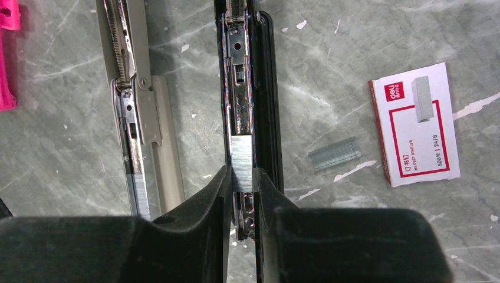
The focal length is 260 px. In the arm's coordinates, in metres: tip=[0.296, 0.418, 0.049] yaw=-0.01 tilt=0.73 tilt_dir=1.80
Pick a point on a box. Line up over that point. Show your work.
Box: pixel (410, 94)
Going straight down, the gripper lands at: (244, 172)
Error right in the image ≈ 0.094 m
Error up in the image ≈ 0.046 m
Image right, in the arm's axes = (cos(yaw), sin(yaw)) = (cos(-0.01), sin(-0.01)) = (1.000, -0.010)
Image up, in the arm's axes = (-sin(yaw), cos(yaw)) = (0.010, 1.000)
Move = error right * image right + error up * image up = 0.094 * (1.000, -0.010) + 0.046 * (0.010, 1.000) = (0.094, 0.045) m
New position = tip + move = (0.296, 0.418) + (0.094, 0.045) = (0.390, 0.463) m
Length of the move = sqrt(0.094^2 + 0.045^2) = 0.104 m
Lined up to begin with (within 0.02 m)? 0.104 >= 0.02, so no
